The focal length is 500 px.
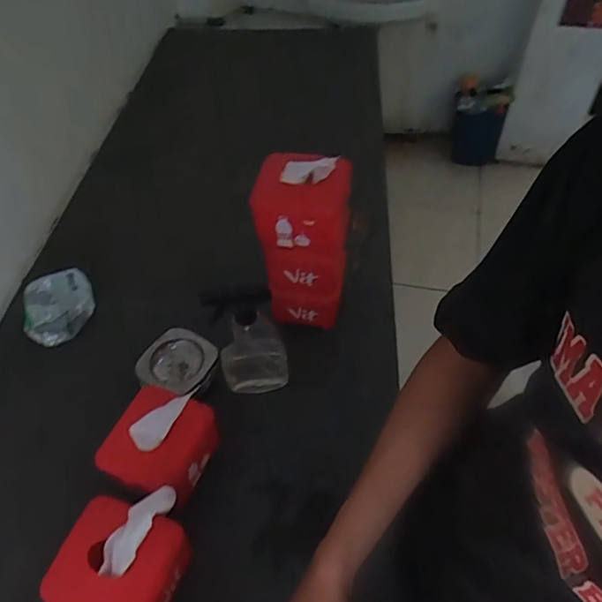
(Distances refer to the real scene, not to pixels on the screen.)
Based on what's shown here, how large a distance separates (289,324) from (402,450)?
0.400 m

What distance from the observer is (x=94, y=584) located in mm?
537

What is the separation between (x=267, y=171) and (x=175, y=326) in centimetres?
31.5

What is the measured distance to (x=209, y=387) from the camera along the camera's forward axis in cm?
77.2

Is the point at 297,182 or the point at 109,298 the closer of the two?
the point at 297,182

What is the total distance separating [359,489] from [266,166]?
43.2 cm

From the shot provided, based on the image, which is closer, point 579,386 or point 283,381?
point 579,386

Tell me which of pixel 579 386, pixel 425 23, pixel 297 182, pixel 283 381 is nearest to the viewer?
pixel 579 386

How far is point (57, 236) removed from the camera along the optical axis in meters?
1.028

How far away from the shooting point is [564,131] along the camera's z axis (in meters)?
2.208

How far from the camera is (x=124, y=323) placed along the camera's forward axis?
873mm

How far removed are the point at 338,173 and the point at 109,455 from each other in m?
0.472

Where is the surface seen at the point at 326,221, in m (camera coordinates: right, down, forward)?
(0.033, -0.105, 0.663)

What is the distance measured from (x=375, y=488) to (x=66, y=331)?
61.5cm

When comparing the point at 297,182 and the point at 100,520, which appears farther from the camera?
the point at 297,182

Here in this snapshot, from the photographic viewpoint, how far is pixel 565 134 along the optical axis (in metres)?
2.238

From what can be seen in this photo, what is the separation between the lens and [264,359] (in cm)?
76.0

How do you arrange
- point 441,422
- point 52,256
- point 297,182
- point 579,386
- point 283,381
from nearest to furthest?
point 579,386
point 441,422
point 297,182
point 283,381
point 52,256

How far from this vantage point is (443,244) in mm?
2079

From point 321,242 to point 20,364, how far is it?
1.758 feet

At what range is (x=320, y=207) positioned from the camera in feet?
2.174

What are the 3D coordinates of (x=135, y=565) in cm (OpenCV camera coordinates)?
(-17.7, 28.3, 53.7)

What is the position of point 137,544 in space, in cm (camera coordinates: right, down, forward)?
(-17.6, 26.2, 54.0)
